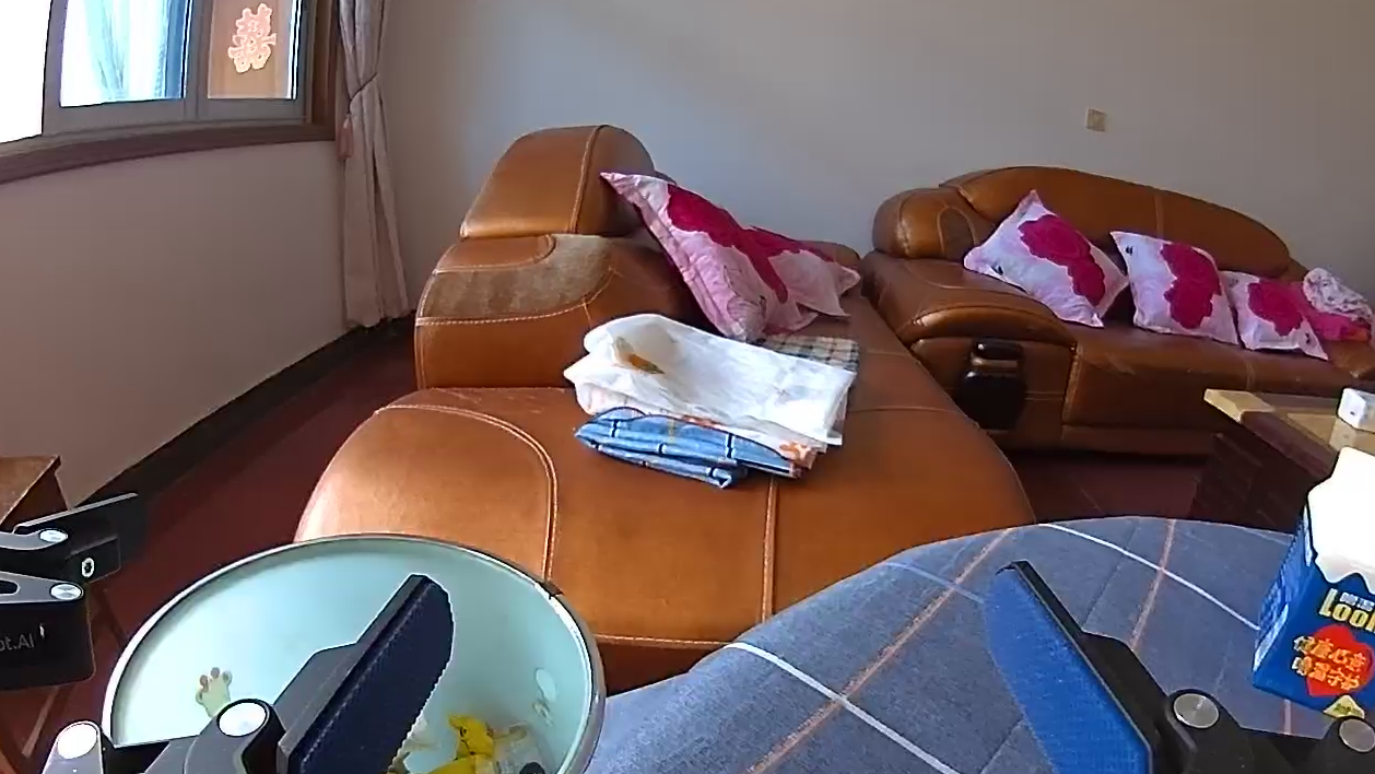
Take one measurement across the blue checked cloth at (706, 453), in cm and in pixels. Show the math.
Real size ≈ 28.0 cm
Edges: (586, 422), (791, 476)
Size in pixels = √((791 − 586)² + (476 − 422)²) = 212 px
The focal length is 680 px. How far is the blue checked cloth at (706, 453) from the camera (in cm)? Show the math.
Depth = focal length × real size / size in pixels = 680 × 28.0 / 212 = 89.8 cm
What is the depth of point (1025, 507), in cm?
83.5
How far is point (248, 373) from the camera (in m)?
1.756
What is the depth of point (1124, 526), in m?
0.330
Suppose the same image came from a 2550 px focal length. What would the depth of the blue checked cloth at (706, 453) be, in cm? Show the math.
Depth = focal length × real size / size in pixels = 2550 × 28.0 / 212 = 336.8 cm
